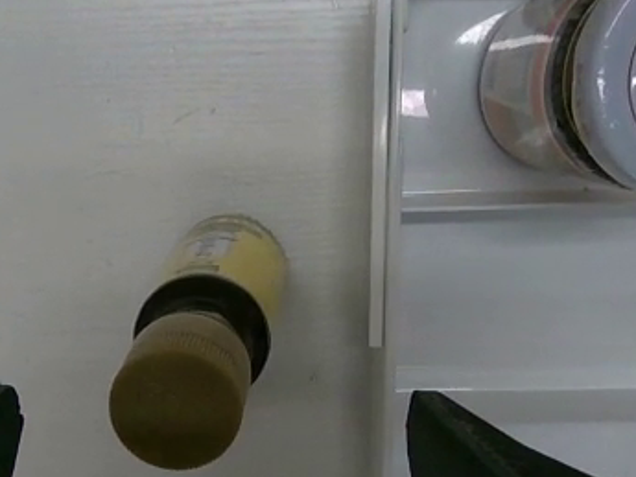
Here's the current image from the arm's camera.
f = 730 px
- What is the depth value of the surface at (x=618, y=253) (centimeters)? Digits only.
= 29.2
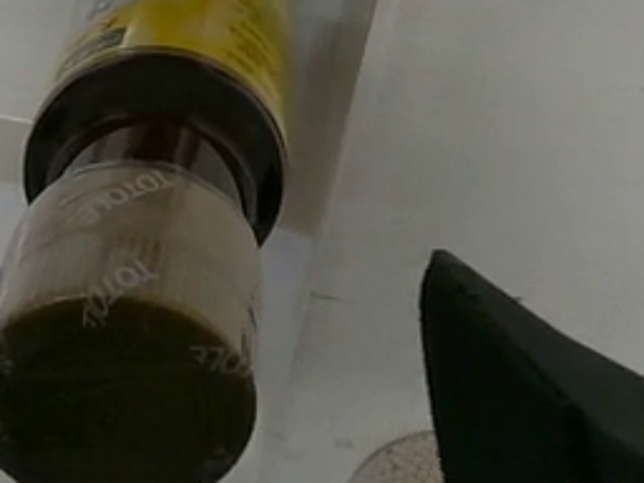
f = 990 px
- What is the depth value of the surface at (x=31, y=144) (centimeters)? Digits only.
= 12.9
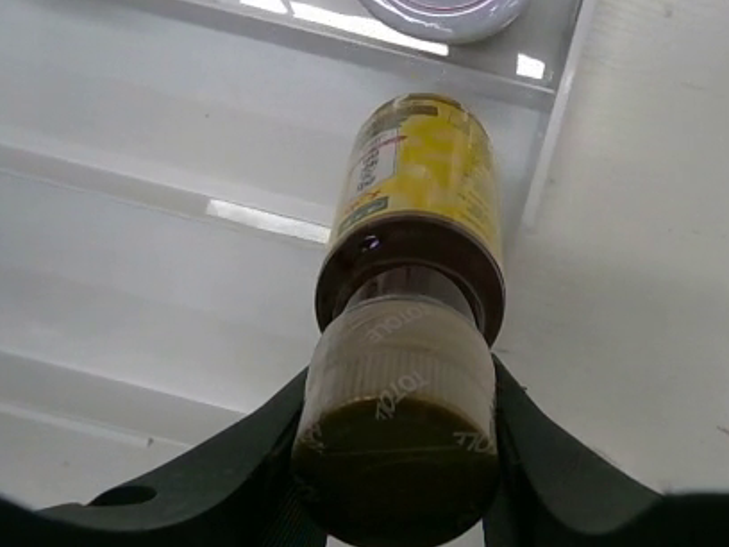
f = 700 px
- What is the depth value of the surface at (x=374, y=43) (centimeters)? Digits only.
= 28.5
